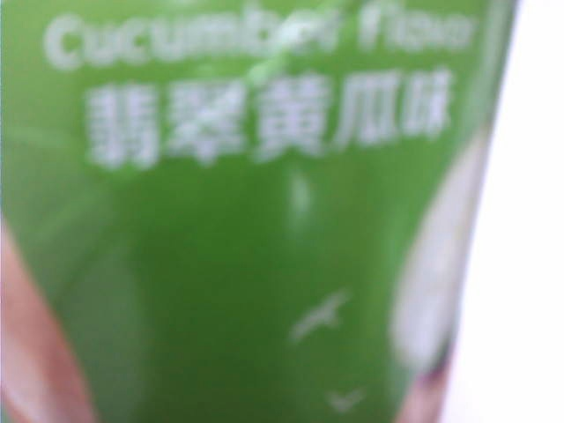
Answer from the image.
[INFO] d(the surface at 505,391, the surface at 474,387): 1.9 cm
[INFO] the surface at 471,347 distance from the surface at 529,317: 4.2 cm
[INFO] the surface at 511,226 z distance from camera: 27.8 cm
